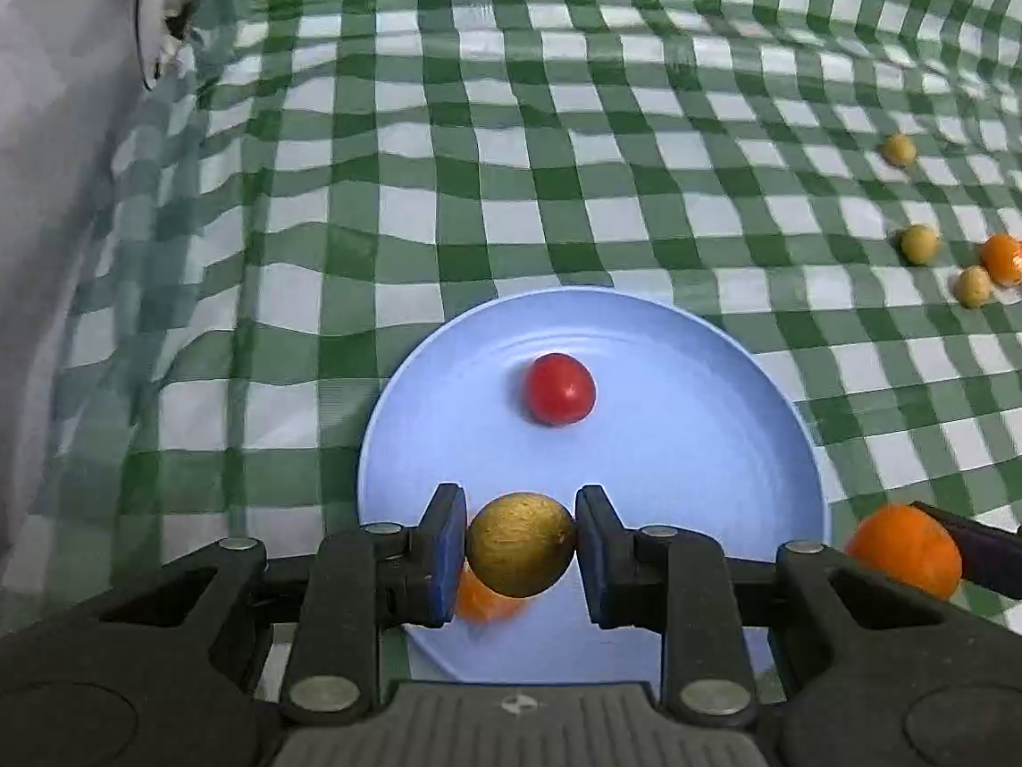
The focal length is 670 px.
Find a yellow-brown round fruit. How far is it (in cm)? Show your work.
Pixel: (520, 535)
Opposite edges: (486, 586), (554, 501)
Span in the image = √((554 − 486)² + (586 − 501)²) = 109 px
True span ≈ 2.2 cm
Distance = focal length × true span / span in the image = 670 × 2.2 / 109 = 13.5 cm
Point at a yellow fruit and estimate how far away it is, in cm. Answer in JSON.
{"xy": [897, 147], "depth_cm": 44.4}
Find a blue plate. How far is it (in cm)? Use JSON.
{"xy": [688, 438], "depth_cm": 29.5}
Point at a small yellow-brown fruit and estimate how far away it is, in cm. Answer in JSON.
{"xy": [971, 289], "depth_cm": 37.2}
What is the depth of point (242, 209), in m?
0.329
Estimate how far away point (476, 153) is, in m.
0.388
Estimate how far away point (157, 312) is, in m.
0.281
